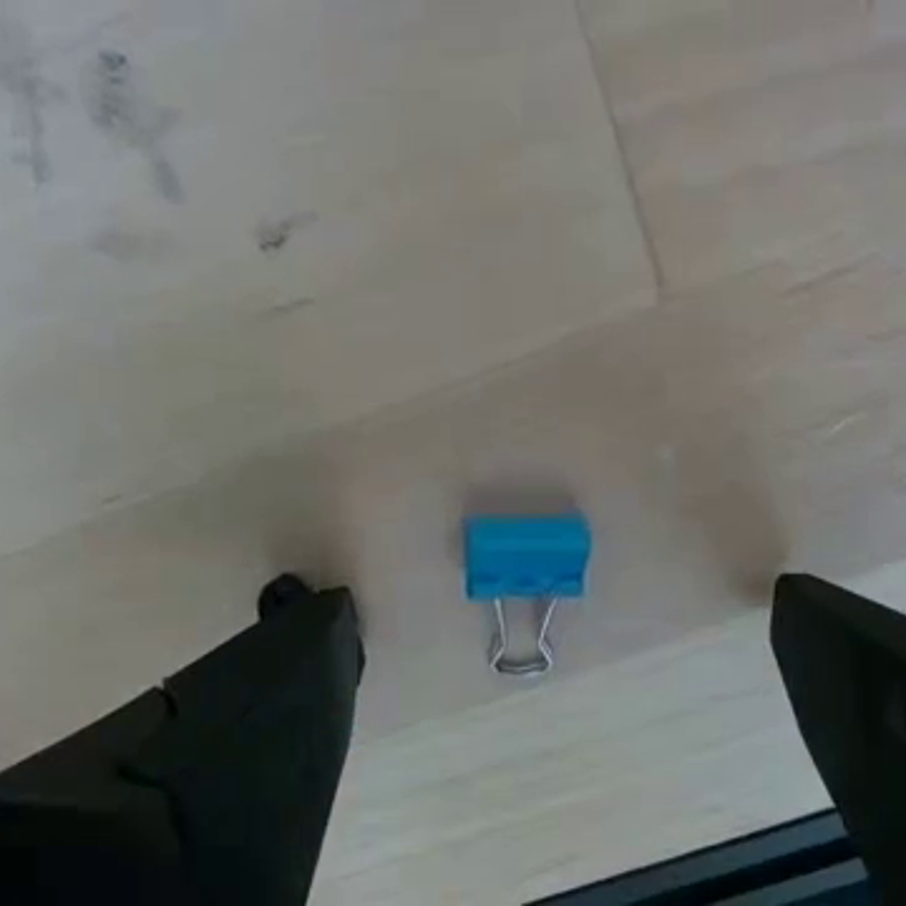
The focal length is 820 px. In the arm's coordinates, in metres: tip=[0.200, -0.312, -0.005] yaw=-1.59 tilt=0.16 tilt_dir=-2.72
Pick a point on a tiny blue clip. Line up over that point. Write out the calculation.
Tiny blue clip: at (527, 559)
Where the gripper would land: (562, 602)
Error right in the picture ≈ -0.005 m
Error up in the picture ≈ 0.009 m
Picture right, in the arm's axes = (cos(yaw), sin(yaw)) = (cos(-1.59), sin(-1.59)) = (-0.019, -1.000)
Picture up, in the arm's axes = (-sin(yaw), cos(yaw)) = (1.000, -0.019)
Move = error right × picture right + error up × picture up = -0.005 × (-0.019, -1.000) + 0.009 × (1.000, -0.019) = (0.009, 0.005) m
Goal = tip + move = (0.200, -0.312) + (0.009, 0.005) = (0.209, -0.307) m
Length of the move = √(0.009² + 0.005²) = 0.010 m
Lined up already (within 0.02 m)? 0.010 < 0.02, so yes
